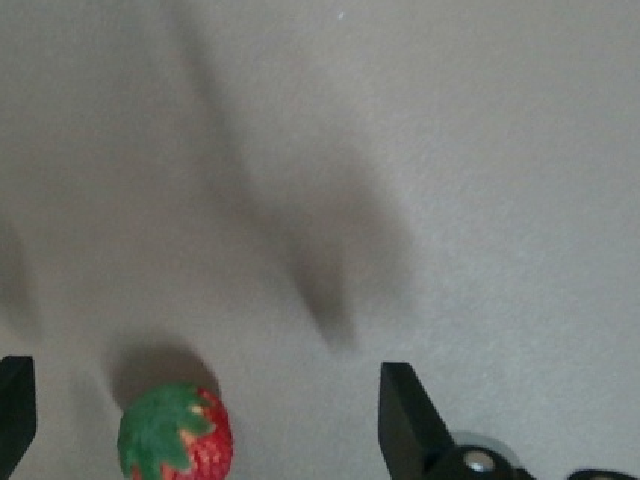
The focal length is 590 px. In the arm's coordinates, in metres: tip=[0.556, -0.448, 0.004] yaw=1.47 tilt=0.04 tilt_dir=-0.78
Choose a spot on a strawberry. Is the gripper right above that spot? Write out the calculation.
Strawberry: pixel (174, 442)
Spot straight below the gripper: (208, 395)
Error right in the image ≈ -0.008 m
Error up in the image ≈ -0.006 m
Image right, in the arm's axes = (cos(yaw), sin(yaw)) = (cos(1.47), sin(1.47)) = (0.101, 0.995)
Image up, in the arm's axes = (-sin(yaw), cos(yaw)) = (-0.995, 0.101)
Move = error right × image right + error up × image up = -0.008 × (0.101, 0.995) + (-0.006) × (-0.995, 0.101) = (0.005, -0.009) m
Target = tip + move = (0.556, -0.448) + (0.005, -0.009) = (0.561, -0.457) m
Distance to move = √(0.005² + (-0.009)²) = 0.010 m
Lined up (within 0.02 m)? 0.010 < 0.02, so yes
